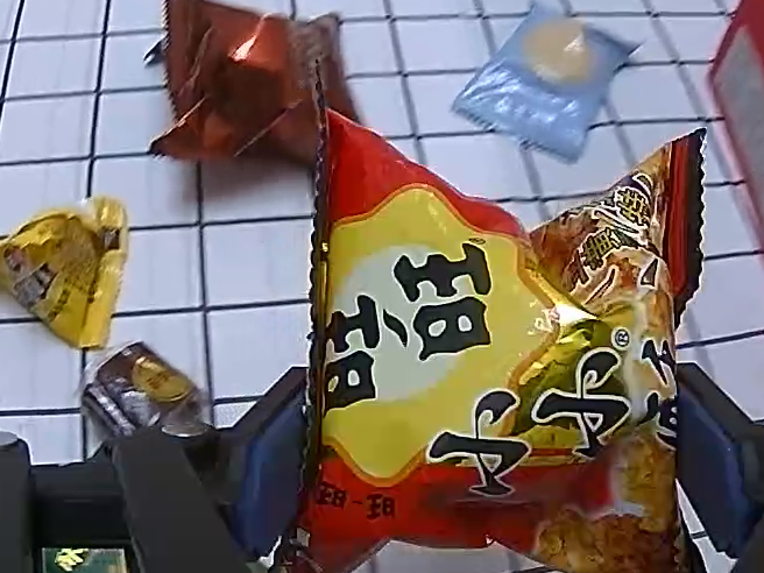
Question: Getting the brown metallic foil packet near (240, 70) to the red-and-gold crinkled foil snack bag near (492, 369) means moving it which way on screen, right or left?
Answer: right

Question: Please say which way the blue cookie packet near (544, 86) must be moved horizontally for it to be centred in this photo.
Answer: left

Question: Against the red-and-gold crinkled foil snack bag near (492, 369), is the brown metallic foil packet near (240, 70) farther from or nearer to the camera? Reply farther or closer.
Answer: farther

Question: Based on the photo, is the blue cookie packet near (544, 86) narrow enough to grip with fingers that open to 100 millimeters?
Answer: Yep

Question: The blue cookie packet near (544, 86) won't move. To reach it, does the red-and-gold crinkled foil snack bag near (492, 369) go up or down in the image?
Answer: up

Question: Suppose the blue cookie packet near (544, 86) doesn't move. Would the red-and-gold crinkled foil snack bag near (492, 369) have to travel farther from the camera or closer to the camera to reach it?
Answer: farther

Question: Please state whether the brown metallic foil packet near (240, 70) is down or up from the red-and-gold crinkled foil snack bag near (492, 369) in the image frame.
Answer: up

